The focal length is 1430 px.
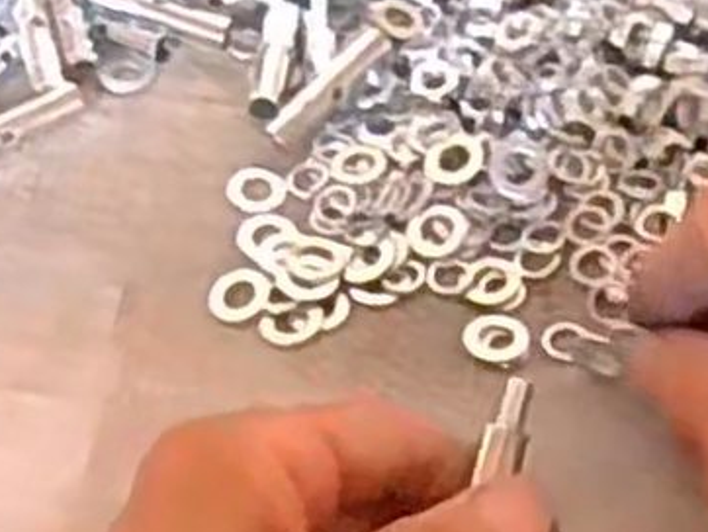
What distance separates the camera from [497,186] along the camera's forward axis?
0.37 m

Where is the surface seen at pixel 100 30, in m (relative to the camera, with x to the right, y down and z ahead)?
(-0.073, -0.068, 0.416)

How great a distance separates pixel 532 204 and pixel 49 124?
0.14 metres

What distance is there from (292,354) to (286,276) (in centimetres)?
2.2

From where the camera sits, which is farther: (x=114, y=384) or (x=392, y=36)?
(x=392, y=36)

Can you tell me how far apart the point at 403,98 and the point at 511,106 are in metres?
0.03

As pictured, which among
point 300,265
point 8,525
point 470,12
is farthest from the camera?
point 470,12

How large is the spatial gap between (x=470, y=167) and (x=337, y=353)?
63mm

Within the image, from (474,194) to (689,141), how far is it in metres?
0.06

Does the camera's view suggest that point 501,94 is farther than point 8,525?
Yes

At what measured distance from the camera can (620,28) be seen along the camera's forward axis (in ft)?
1.30

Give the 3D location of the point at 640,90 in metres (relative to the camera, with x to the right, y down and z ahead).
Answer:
(0.077, -0.047, 0.381)

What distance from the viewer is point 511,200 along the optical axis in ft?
1.21

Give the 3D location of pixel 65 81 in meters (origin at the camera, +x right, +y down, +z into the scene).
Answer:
(-0.081, -0.052, 0.408)

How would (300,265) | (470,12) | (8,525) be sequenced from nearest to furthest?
(8,525) < (300,265) < (470,12)

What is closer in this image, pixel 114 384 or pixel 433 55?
pixel 114 384

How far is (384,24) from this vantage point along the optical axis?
41.1cm

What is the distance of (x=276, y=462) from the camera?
0.855ft

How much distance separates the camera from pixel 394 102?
1.299 feet

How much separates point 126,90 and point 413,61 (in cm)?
8.2

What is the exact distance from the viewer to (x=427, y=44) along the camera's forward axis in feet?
1.33

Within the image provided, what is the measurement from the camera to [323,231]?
0.37 meters

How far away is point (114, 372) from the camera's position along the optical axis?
0.35m
